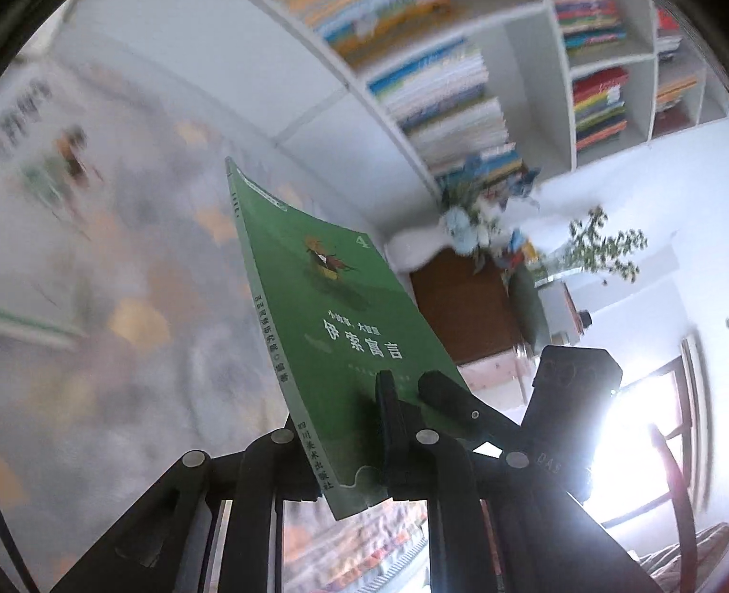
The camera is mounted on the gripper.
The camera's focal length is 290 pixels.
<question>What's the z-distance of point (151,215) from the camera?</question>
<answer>20.4 centimeters.</answer>
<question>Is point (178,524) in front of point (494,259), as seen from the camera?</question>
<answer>Yes.</answer>
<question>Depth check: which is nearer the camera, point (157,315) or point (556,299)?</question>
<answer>Point (157,315).</answer>
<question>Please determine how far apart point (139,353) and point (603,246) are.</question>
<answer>110.8 centimeters.</answer>
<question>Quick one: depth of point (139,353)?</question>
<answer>16.0 centimeters.</answer>
